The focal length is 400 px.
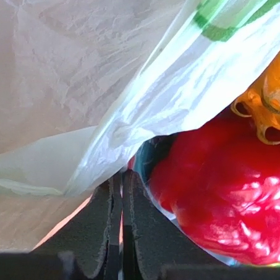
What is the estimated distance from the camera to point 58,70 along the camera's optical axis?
0.111 metres

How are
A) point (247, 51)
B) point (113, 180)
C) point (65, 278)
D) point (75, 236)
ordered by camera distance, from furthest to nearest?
point (113, 180) → point (247, 51) → point (75, 236) → point (65, 278)

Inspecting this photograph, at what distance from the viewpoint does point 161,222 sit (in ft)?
0.319

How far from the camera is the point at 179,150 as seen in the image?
145 mm

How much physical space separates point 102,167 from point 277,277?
0.308 ft

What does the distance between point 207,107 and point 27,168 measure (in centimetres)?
5.7

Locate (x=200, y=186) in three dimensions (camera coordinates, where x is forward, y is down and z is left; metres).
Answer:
(0.141, 0.016, -0.021)

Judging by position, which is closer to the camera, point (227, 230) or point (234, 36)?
point (234, 36)

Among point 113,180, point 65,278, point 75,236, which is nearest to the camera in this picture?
point 65,278

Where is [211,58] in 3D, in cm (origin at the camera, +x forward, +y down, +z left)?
(10.8, -2.2, -1.9)

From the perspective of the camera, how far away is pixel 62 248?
8.0cm

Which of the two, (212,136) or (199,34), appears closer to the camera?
(199,34)

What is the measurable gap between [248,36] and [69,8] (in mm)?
48

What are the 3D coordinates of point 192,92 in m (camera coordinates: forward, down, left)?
(0.115, -0.013, -0.015)

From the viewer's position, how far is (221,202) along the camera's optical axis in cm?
13.8

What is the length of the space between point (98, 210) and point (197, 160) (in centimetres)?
5.0

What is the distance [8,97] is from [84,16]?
1.19 inches

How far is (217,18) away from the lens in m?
0.101

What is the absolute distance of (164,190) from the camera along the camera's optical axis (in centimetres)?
14.7

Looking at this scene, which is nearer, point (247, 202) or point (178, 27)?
point (178, 27)

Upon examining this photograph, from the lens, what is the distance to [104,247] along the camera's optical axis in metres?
0.081

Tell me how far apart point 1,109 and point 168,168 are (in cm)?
6.5

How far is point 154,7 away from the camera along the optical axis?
0.326 feet
